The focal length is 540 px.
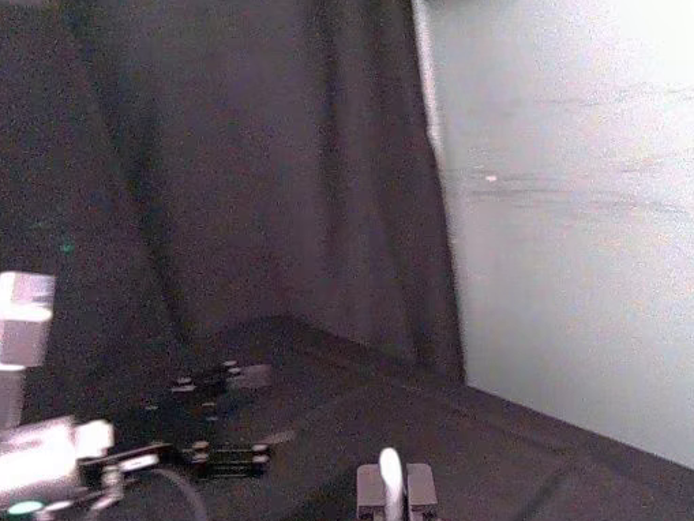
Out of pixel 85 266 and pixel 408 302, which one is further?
pixel 408 302

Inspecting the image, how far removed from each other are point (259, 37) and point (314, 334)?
1.499 feet

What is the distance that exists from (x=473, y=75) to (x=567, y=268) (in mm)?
329

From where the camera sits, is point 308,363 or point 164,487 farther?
point 308,363

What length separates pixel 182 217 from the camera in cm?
83.3

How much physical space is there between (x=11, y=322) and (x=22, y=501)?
0.144 m

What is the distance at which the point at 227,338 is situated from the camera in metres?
0.861

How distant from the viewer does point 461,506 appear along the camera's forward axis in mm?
441

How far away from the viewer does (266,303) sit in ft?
3.058

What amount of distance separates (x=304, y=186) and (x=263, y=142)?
0.318 feet

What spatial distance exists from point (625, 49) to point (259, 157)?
20.94 inches

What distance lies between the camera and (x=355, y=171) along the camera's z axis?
91.4 cm

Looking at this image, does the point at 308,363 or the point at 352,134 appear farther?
the point at 352,134

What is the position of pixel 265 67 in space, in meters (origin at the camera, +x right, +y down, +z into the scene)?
(-0.125, -0.295, 0.831)

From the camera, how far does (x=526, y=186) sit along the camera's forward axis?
817mm

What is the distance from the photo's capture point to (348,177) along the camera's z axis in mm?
915

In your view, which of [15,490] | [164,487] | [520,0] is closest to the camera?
[15,490]

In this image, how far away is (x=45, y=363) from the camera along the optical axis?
30.40 inches

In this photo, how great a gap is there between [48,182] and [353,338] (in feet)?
1.802

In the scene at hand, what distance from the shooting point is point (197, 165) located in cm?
82.7

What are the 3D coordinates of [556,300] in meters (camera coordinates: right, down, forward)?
(0.329, 0.063, 0.832)

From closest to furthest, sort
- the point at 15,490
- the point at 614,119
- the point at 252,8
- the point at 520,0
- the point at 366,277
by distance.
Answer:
the point at 15,490 → the point at 614,119 → the point at 520,0 → the point at 252,8 → the point at 366,277

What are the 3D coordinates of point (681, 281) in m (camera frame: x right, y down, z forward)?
(0.433, 0.027, 0.682)
